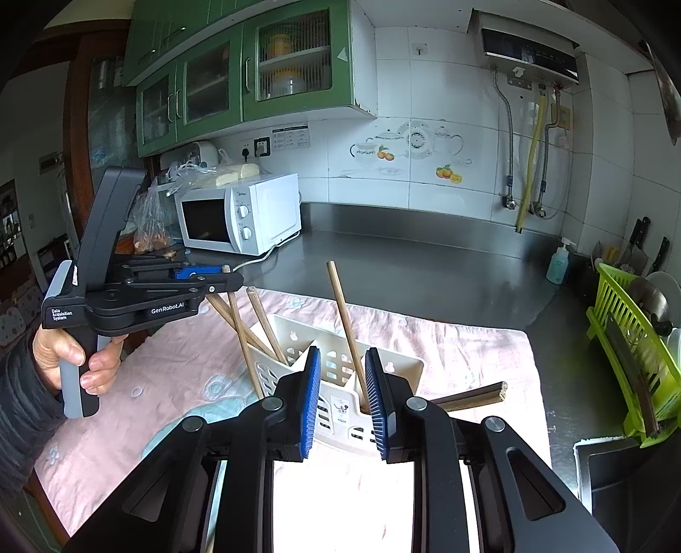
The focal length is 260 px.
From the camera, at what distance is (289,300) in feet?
1.995

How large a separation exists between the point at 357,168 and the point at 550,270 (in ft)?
2.682

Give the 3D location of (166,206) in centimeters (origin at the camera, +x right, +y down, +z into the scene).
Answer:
(-82.2, -39.6, 100.6)

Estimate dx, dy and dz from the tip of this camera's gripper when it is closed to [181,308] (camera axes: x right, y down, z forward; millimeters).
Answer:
(-115, -23, 35)

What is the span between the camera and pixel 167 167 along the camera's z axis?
1024 mm

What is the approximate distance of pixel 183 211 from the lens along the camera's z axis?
0.889 metres

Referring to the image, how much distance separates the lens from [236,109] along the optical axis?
65.0 centimetres

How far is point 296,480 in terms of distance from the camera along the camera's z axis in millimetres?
256

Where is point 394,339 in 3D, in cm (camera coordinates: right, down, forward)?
(10.3, 9.3, 48.1)

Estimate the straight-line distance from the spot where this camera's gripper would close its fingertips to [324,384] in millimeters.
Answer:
110

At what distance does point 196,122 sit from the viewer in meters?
0.715

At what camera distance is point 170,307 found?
156 mm

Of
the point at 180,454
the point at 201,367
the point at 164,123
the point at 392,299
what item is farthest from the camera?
the point at 164,123

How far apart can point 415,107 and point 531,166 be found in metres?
0.470

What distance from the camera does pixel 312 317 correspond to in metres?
0.547

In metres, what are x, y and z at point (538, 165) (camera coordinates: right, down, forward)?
(0.717, -0.448, 0.660)

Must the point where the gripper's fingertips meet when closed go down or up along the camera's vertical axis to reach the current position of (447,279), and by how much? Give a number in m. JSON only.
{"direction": "up", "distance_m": 0.066}

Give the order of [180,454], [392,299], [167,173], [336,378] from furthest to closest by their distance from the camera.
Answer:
[167,173] > [392,299] > [336,378] > [180,454]

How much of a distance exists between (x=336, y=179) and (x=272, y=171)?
0.305 m

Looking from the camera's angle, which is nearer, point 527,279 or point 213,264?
point 527,279

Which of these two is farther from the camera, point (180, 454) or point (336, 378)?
point (336, 378)

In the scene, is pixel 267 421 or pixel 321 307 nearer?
pixel 267 421

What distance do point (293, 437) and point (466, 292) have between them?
676 mm

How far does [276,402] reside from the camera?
77mm

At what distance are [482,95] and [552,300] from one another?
0.729 m

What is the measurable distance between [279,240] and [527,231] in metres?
0.951

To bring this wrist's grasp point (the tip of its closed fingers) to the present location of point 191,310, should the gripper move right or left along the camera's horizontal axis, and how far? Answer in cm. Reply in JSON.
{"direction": "left", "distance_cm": 11.1}
